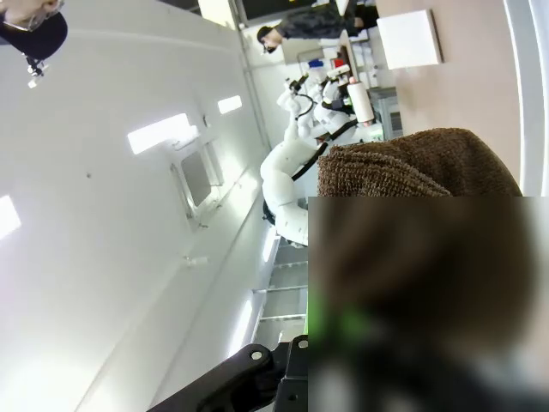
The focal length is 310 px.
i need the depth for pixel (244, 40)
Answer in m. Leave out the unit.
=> 5.60
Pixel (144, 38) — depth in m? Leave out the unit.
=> 2.64
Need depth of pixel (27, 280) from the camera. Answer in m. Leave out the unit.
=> 1.28
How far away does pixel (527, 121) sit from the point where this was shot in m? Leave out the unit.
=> 0.23
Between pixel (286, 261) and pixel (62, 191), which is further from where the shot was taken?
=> pixel (286, 261)
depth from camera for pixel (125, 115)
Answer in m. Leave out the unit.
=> 2.29
